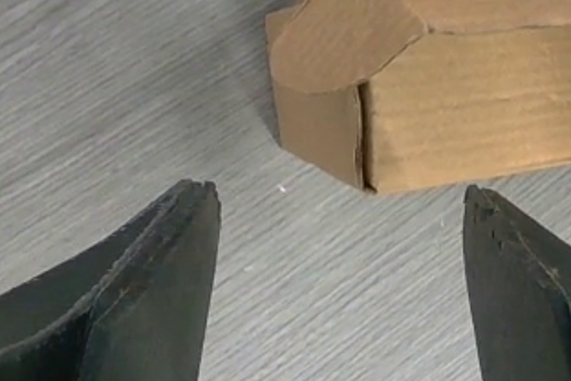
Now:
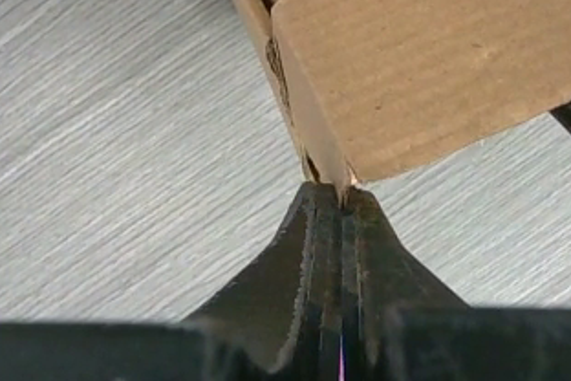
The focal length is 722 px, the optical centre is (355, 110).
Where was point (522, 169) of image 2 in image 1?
hidden
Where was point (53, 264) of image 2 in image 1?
out of view
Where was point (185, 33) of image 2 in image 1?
[151, 94]
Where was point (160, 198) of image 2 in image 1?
hidden
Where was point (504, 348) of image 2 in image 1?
on the gripper
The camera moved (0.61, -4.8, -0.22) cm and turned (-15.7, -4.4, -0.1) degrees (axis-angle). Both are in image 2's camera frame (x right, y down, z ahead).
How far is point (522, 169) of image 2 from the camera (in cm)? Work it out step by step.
In image 1: hidden, so can't triangulate
Depth ≈ 30.4 cm
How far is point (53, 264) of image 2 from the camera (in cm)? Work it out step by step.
In image 1: out of view, so can't triangulate
Depth ≈ 26.5 cm
